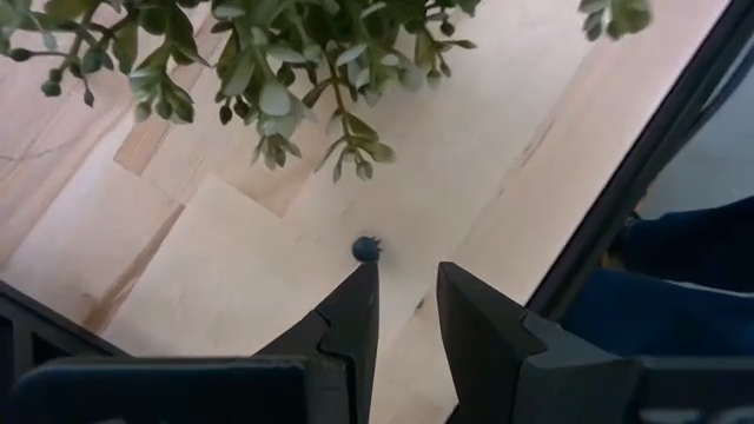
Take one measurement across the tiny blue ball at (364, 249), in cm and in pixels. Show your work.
True size ≈ 1.6 cm
Edges: (351, 249), (381, 249)
Apparent size = 381 - 351 = 30 px
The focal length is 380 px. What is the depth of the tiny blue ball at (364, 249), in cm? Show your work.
Distance = focal length × true size / apparent size = 380 × 1.6 / 30 = 20.3 cm
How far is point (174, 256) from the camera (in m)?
0.20
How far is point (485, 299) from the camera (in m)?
0.08
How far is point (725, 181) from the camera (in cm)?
106.5
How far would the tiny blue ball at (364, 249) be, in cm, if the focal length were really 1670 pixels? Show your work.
Distance = focal length × true size / apparent size = 1670 × 1.6 / 30 = 89.1 cm
